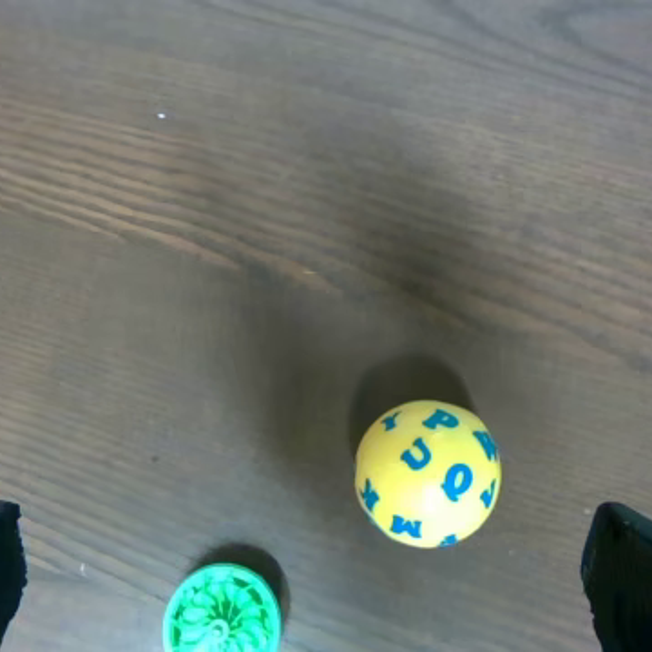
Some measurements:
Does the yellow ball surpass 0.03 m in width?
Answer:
yes
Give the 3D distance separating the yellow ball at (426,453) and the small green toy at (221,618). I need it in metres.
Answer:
Estimated: 0.115 m.
